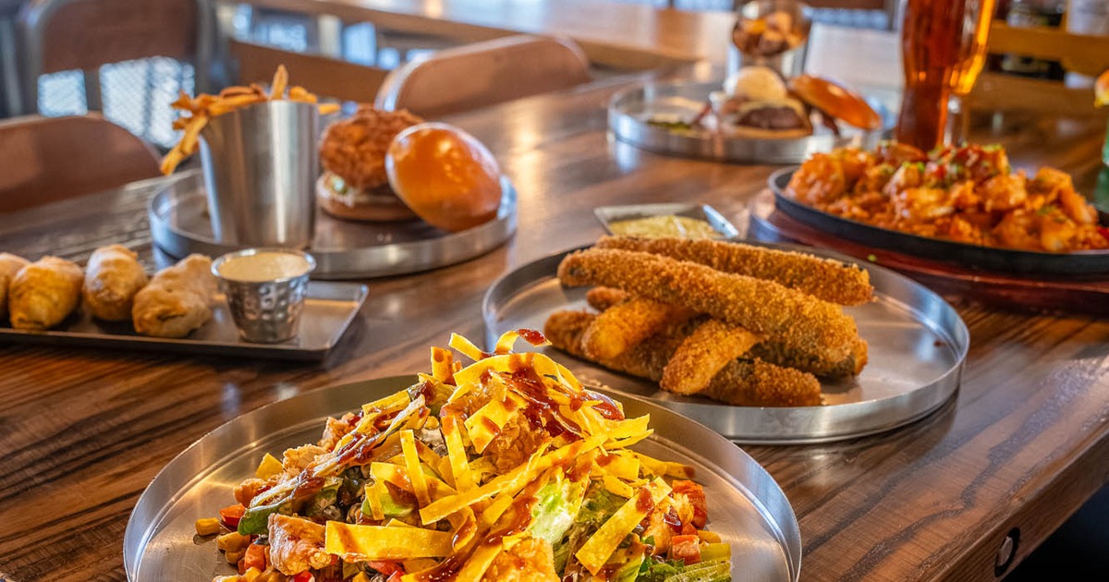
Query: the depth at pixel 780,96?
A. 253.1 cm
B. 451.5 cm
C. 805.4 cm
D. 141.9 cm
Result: D
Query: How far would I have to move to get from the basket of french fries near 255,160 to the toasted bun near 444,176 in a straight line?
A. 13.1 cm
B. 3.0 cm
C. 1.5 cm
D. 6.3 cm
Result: A
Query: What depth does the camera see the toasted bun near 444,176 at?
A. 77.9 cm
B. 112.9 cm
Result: B
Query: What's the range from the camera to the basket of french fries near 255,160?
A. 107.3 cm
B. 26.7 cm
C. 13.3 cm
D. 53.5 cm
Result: A
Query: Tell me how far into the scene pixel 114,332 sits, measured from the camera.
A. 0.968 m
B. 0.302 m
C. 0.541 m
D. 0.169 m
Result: A
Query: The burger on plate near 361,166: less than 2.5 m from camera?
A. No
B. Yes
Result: B
